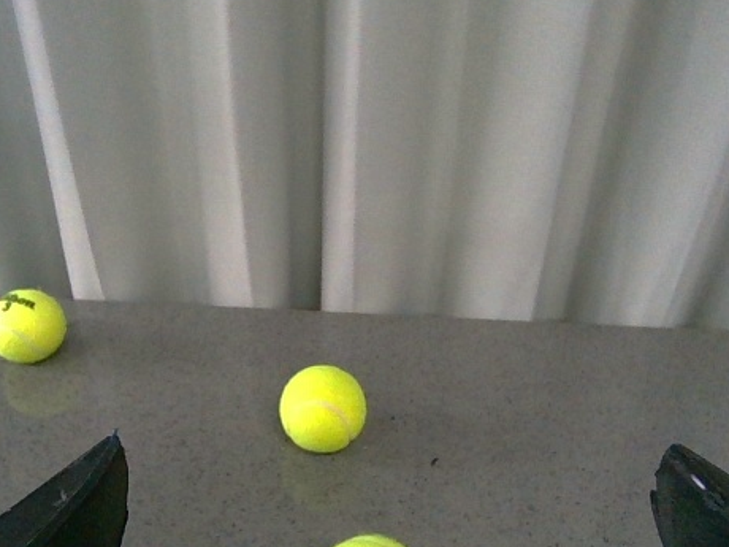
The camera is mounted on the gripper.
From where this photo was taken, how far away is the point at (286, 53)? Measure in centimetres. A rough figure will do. 59 cm.
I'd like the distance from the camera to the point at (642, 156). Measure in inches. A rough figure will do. 25 in.
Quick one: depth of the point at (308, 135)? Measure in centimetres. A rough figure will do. 64 cm.
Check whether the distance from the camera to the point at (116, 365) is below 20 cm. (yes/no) No.
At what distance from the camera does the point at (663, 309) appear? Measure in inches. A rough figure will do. 27 in.
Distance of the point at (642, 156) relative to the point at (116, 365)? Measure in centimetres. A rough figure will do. 55 cm.
